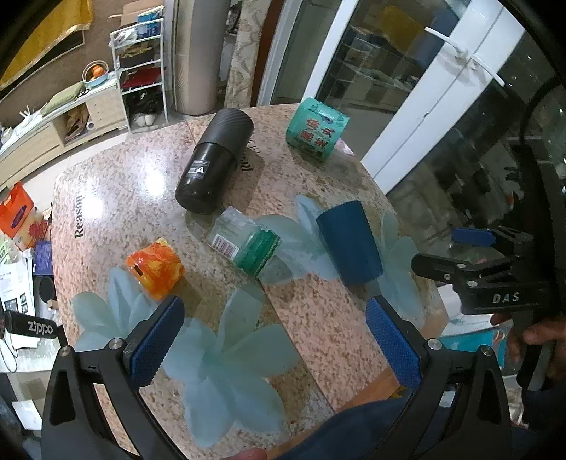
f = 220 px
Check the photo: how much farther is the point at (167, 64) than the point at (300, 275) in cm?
67.8
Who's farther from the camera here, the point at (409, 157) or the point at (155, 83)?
point at (155, 83)
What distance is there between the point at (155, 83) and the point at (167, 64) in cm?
17.5
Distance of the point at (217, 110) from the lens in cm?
146.3
